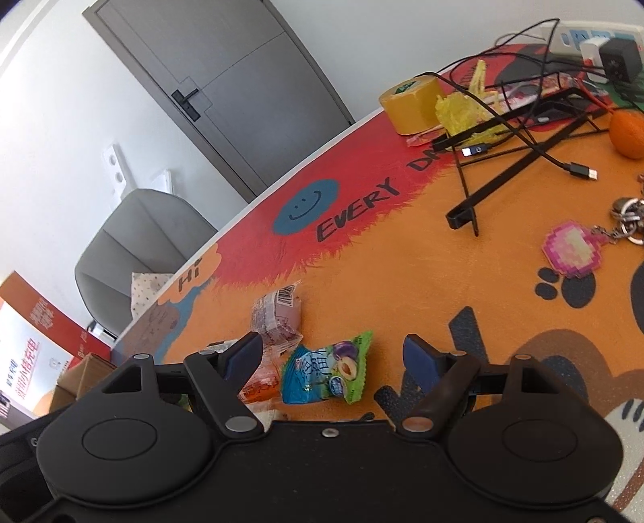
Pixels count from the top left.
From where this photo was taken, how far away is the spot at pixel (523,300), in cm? 14.5 cm.
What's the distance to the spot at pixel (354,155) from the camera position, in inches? 14.6 in.
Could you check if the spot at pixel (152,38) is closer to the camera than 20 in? No.
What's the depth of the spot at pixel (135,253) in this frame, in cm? 81.0 cm.
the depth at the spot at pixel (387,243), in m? 0.238 m.
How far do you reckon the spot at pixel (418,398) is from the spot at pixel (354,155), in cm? 31.0 cm.
